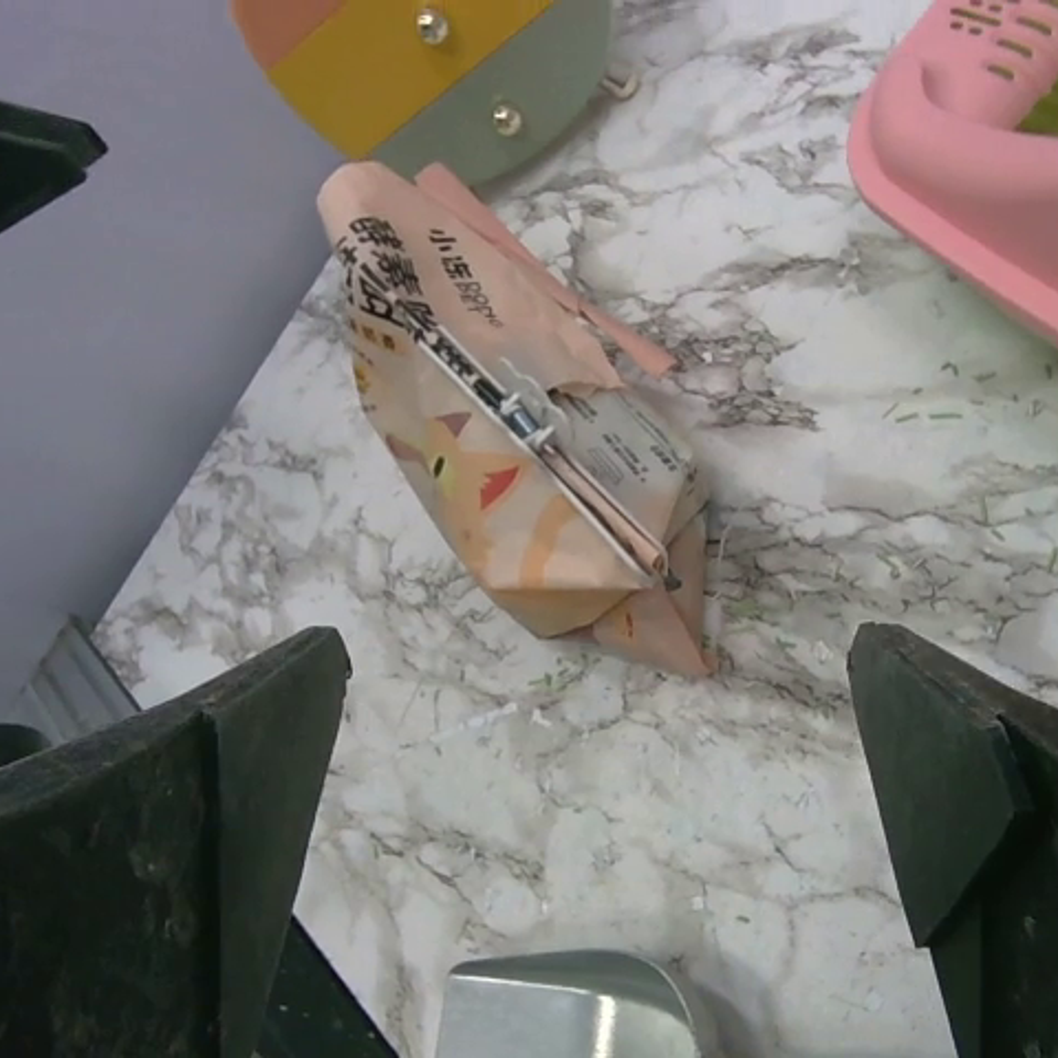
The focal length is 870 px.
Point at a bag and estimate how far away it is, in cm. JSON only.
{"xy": [552, 479], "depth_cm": 35.1}
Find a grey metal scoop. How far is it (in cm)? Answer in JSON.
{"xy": [560, 1003], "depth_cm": 37.8}
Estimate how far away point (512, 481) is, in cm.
37.1
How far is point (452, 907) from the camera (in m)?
0.44
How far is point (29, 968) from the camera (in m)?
0.07
